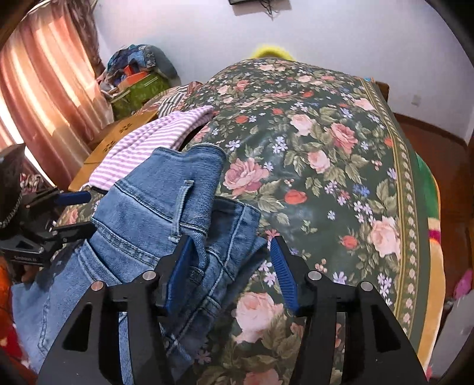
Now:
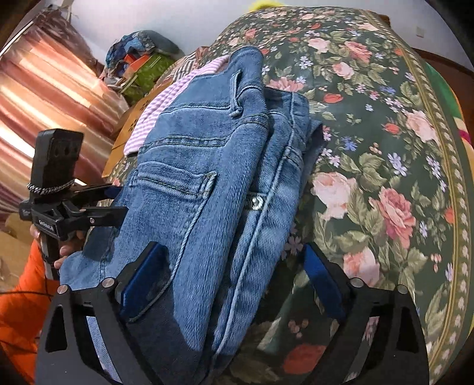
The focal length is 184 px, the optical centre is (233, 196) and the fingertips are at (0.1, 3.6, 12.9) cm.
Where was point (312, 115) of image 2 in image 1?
[266, 215]
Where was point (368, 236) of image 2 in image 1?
[276, 359]
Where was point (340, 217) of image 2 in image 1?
[253, 342]
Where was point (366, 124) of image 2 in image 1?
[320, 235]
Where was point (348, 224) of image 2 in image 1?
[259, 348]
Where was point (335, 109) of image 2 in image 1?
[293, 212]
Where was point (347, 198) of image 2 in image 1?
[266, 325]
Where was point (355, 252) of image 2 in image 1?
[259, 372]
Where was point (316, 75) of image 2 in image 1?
[287, 164]
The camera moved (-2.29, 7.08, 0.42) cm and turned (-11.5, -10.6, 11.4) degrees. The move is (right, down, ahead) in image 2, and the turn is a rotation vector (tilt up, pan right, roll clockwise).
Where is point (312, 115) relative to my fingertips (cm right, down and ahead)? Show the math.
Same point in image 1: (266, 215)
Lens distortion: too large to triangulate
Depth ~ 19.7 cm
Right of the camera ~ 9.9 cm
Down from the camera ~ -10.1 cm
Offset = (right, down, depth) - fingertips = (9.9, -10.1, 19.7) - (0.1, 3.6, 12.9) = (9.8, -13.7, 6.8) cm
Between the fingers? no
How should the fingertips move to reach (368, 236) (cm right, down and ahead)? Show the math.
Same point in image 1: (276, 359)
Lens distortion: too large to triangulate
Depth ~ 11.3 cm
Right of the camera ~ 10.6 cm
Down from the camera ~ 3.2 cm
Offset = (right, down, depth) - fingertips = (10.6, 3.2, 11.3) - (0.1, 3.6, 12.9) = (10.5, -0.4, -1.6) cm
Between the fingers? no
